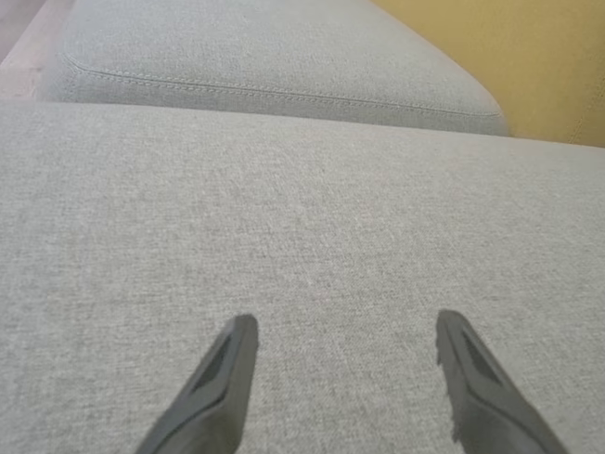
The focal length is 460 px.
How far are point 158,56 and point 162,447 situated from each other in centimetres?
47.5

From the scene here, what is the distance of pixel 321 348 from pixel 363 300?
0.097ft

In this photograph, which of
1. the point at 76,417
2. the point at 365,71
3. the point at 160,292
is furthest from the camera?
the point at 365,71

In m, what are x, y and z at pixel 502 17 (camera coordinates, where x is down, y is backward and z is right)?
(-0.313, -0.690, 0.300)

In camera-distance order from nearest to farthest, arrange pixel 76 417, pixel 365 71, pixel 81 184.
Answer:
pixel 76 417 < pixel 81 184 < pixel 365 71

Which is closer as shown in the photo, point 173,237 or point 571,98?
point 173,237

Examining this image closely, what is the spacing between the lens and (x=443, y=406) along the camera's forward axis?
0.435 feet

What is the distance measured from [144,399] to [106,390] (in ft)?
0.036

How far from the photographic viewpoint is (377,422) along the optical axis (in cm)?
12.5

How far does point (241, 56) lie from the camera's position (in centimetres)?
51.0

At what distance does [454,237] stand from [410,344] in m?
0.078

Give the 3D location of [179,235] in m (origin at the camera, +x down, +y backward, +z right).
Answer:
(0.004, -0.185, -0.048)

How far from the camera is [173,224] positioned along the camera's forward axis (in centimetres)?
19.1

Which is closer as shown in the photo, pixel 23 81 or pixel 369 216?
pixel 369 216

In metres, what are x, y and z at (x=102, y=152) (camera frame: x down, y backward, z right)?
(-0.036, -0.238, -0.098)

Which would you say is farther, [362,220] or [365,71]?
[365,71]

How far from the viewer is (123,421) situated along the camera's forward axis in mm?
117

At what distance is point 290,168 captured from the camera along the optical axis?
0.816 ft

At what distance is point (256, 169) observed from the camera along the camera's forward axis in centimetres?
24.2

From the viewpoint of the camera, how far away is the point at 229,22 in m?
0.559

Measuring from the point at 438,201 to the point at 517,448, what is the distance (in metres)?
0.189

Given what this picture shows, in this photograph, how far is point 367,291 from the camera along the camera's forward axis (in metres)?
0.171

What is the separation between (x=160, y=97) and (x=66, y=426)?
40.1cm
